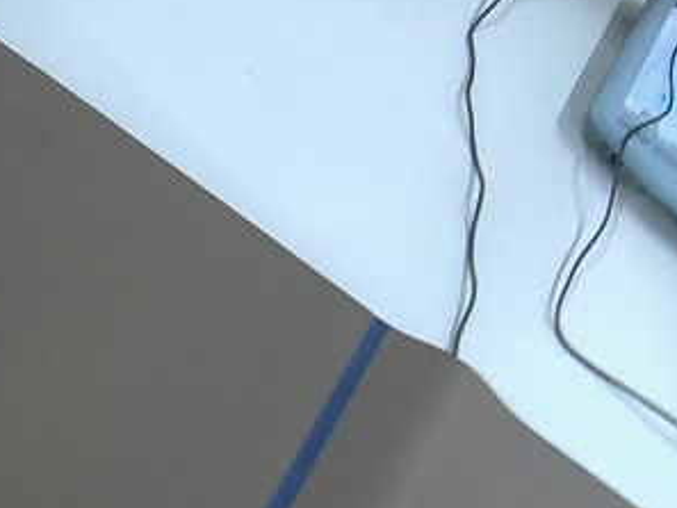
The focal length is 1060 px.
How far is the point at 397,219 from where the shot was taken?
0.78 metres

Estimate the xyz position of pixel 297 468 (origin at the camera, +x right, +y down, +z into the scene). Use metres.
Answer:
(-0.020, 0.105, 0.518)

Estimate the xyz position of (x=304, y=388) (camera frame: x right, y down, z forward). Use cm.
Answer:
(-1.7, 6.9, 54.3)

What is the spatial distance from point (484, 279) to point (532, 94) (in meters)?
0.20

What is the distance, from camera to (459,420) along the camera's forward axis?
57.5 centimetres

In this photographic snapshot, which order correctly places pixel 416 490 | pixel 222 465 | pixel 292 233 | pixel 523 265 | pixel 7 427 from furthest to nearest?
pixel 523 265, pixel 292 233, pixel 416 490, pixel 222 465, pixel 7 427

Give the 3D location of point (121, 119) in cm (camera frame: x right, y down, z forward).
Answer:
(-14.4, -9.0, 70.7)

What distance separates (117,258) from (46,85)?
0.11m

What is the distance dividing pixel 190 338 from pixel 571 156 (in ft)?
1.52

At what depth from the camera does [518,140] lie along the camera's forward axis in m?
0.88

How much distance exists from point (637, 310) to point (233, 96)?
34.7 cm

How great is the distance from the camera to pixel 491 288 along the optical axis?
0.79 meters

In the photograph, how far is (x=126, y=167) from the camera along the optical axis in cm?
55.8

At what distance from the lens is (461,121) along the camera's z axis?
2.807 ft

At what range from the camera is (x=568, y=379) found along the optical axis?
0.78m

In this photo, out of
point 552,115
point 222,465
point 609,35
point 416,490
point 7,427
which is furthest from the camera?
point 609,35

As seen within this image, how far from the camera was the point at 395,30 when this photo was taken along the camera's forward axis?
872 millimetres

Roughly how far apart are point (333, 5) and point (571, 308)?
29.3 cm

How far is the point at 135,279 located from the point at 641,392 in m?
0.43

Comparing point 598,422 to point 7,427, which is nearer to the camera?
point 7,427

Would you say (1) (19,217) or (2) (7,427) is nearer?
(2) (7,427)

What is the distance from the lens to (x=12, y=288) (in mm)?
493

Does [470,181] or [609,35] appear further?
[609,35]
